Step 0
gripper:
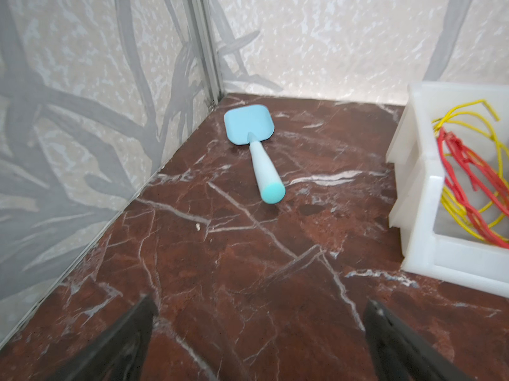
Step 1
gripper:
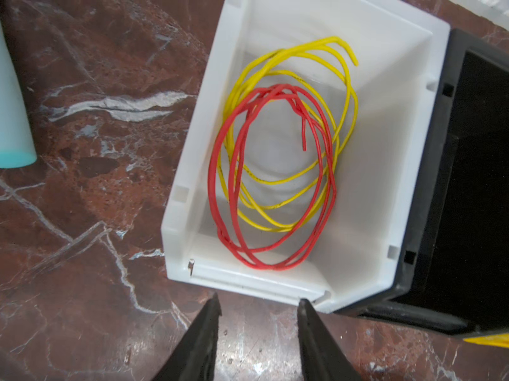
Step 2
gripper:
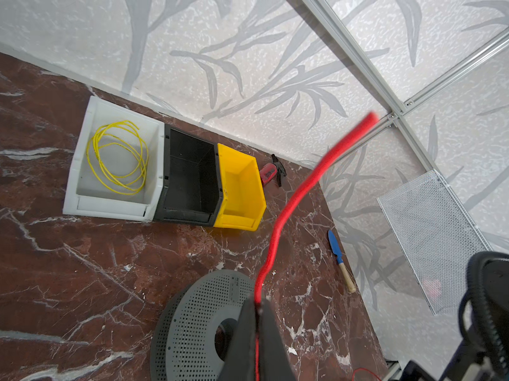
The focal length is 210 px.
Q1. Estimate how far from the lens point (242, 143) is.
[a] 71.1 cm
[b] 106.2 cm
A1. a

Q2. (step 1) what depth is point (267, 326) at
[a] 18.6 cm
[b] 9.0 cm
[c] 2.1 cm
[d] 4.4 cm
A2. a

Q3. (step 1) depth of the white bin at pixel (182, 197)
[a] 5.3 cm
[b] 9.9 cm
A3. b

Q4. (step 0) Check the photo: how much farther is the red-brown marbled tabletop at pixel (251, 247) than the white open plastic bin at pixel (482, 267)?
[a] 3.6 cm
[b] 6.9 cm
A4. b

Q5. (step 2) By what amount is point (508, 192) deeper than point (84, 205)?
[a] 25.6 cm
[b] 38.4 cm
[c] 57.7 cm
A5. a

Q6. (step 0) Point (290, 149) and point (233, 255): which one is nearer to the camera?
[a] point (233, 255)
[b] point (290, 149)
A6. a

